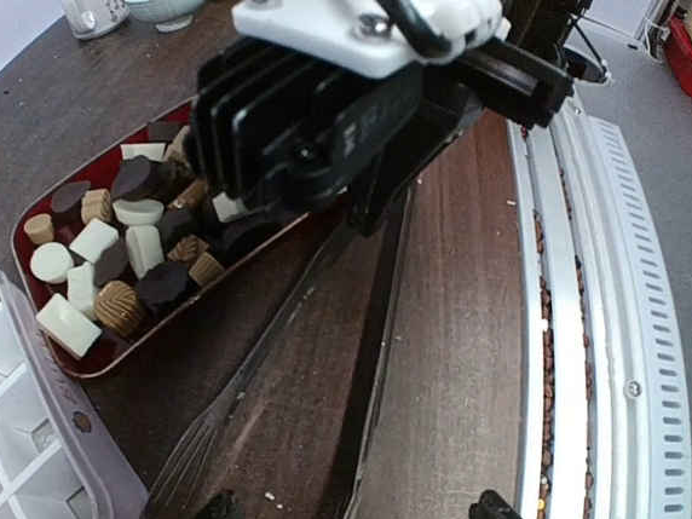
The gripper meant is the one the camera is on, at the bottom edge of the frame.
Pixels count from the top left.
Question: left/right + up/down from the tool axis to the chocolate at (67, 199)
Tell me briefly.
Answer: Move 210 millimetres to the left and 56 millimetres up.

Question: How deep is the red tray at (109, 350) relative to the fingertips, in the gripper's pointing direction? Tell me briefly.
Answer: Approximately 115 millimetres.

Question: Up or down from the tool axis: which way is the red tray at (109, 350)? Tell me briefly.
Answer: You'd move down.

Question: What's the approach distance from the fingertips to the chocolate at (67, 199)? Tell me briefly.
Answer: 183 millimetres along the approach axis.

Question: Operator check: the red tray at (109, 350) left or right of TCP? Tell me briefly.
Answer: For the red tray at (109, 350), it's left.

